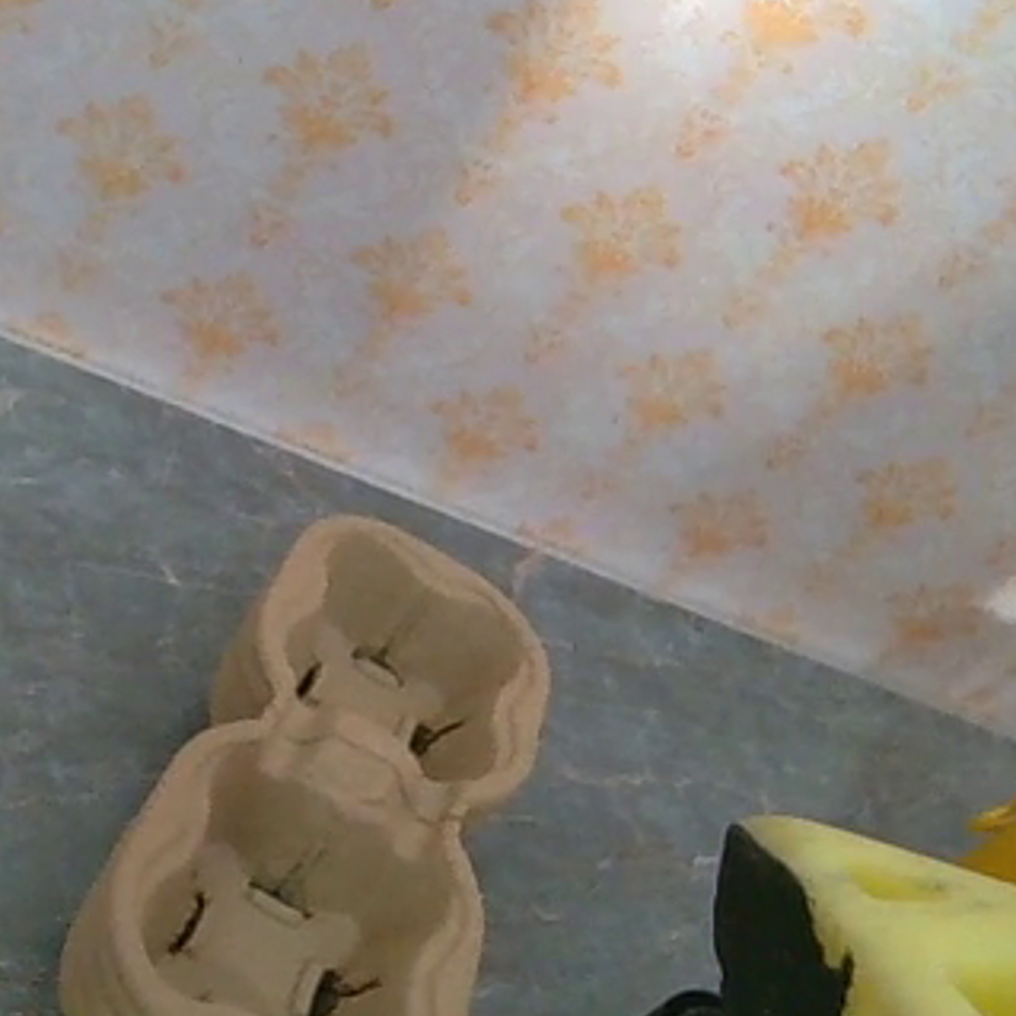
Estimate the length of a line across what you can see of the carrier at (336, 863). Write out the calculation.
Physical span ≈ 10.6 cm
Edges: (168, 767), (483, 947)
Apparent span = sqrt((483 - 168)^2 + (947 - 767)^2) = 363 px
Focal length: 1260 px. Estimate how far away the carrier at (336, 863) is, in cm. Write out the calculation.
Distance from the camera = focal length * physical span / apparent span = 1260 * 10.6 / 363 = 36.8 cm
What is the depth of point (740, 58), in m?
0.503
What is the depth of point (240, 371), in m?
0.619
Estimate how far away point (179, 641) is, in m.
0.506
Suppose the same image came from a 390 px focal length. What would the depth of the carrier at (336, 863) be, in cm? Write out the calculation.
Distance from the camera = focal length * physical span / apparent span = 390 * 10.6 / 363 = 11.4 cm
